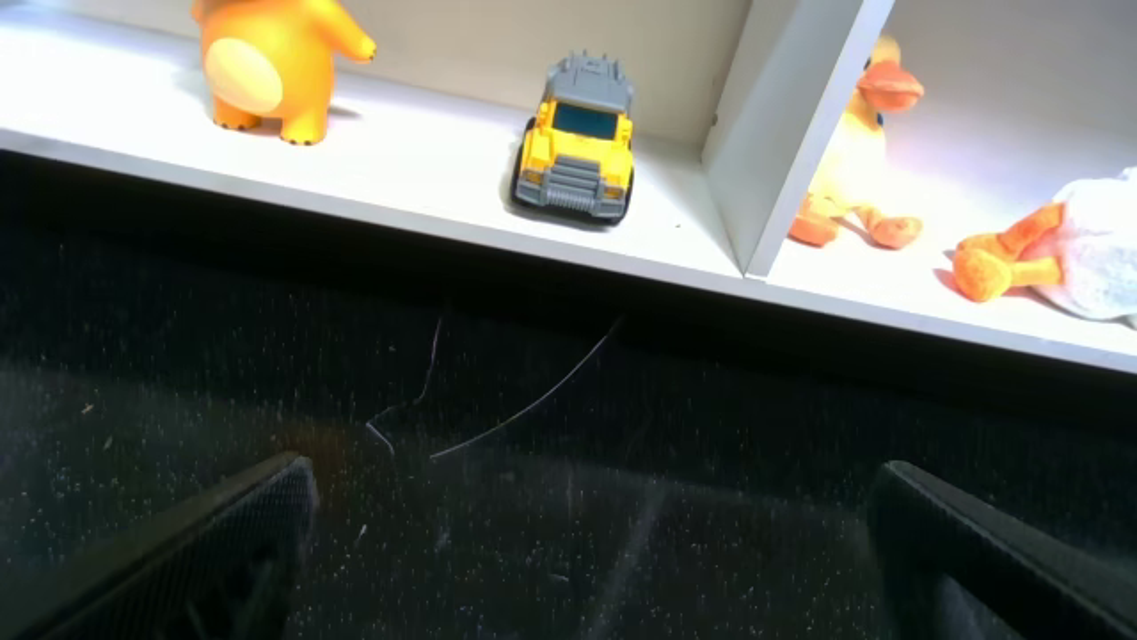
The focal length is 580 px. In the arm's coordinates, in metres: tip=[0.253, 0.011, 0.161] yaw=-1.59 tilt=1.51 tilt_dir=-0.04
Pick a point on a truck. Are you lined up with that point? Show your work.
Truck: pixel (572, 137)
Going straight down, the gripper lands: below the picture
Offset right in the picture ≈ -0.008 m
Offset up in the picture ≈ 0.224 m
Picture right, in the arm's axes = (cos(yaw), sin(yaw)) = (cos(-1.59), sin(-1.59)) = (-0.019, -1.000)
Picture up, in the arm's axes = (-sin(yaw), cos(yaw)) = (1.000, -0.019)
Move = offset right × picture right + offset up × picture up = -0.008 × (-0.019, -1.000) + 0.224 × (1.000, -0.019) = (0.224, 0.004) m
Goal = tip + move = (0.253, 0.011) + (0.224, 0.004) = (0.477, 0.015) m
Length of the move = √(0.224² + 0.004²) = 0.224 m
Lined up (within 0.02 m)? 0.224 ≥ 0.02, so no
